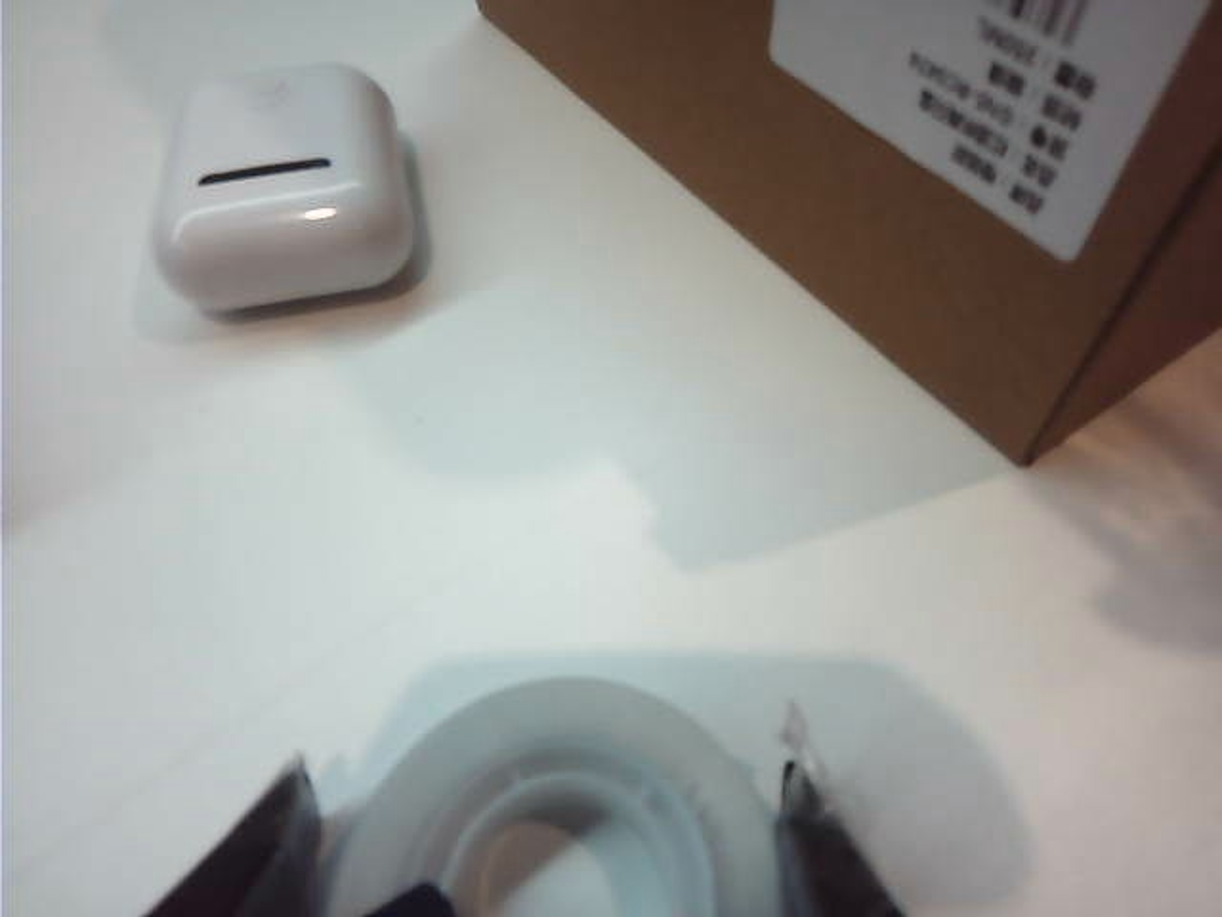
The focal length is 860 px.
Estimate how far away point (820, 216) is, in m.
0.14
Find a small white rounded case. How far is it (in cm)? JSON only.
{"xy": [281, 205], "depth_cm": 14.1}
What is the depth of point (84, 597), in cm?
12.7
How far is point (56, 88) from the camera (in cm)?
19.8
